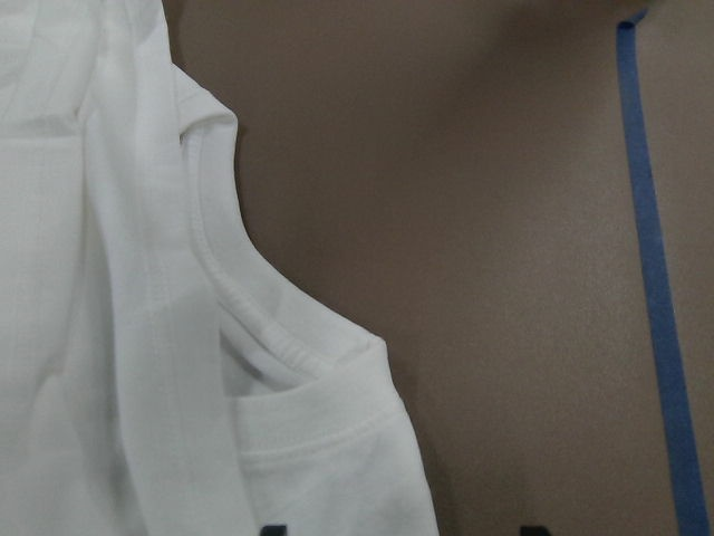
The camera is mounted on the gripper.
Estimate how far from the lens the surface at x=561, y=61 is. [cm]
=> About 27.8 centimeters
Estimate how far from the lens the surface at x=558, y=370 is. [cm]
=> About 19.5 centimeters
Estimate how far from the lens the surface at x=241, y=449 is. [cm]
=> About 18.5 centimeters
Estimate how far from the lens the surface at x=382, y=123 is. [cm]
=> About 26.2 centimeters
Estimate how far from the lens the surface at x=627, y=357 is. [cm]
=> About 19.5 centimeters
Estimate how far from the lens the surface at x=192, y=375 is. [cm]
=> About 18.8 centimeters
